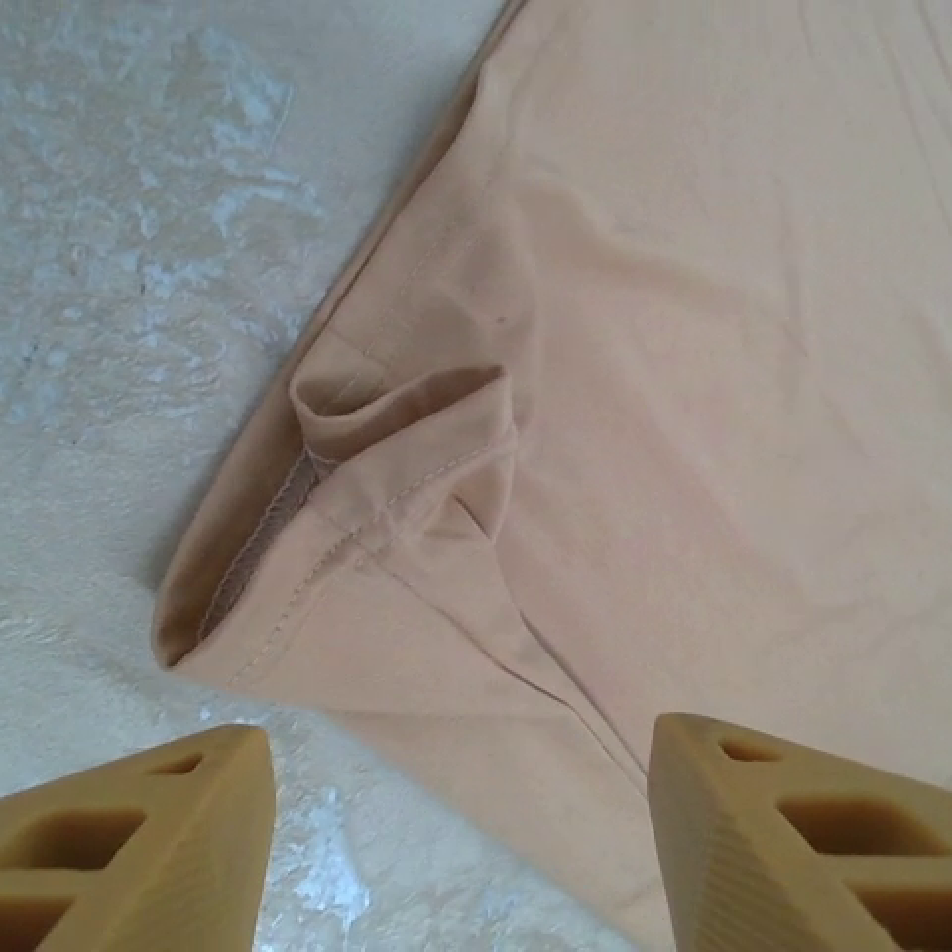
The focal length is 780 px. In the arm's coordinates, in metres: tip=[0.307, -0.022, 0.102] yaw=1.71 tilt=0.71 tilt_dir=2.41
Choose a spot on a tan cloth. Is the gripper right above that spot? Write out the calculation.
Tan cloth: at (687, 401)
Going straight down, the gripper lands at: (246, 630)
Error right in the image ≈ 0.140 m
Error up in the image ≈ 0.053 m
Image right, in the arm's axes = (cos(yaw), sin(yaw)) = (cos(1.71), sin(1.71)) = (-0.139, 0.990)
Image up, in the arm's axes = (-sin(yaw), cos(yaw)) = (-0.990, -0.139)
Move = error right × image right + error up × image up = 0.140 × (-0.139, 0.990) + 0.053 × (-0.990, -0.139) = (-0.072, 0.131) m
New position = tip + move = (0.307, -0.022) + (-0.072, 0.131) = (0.235, 0.109) m
Distance to move = √((-0.072)² + 0.131²) = 0.149 m
Lined up (within 0.02 m)? 0.149 ≥ 0.02, so no
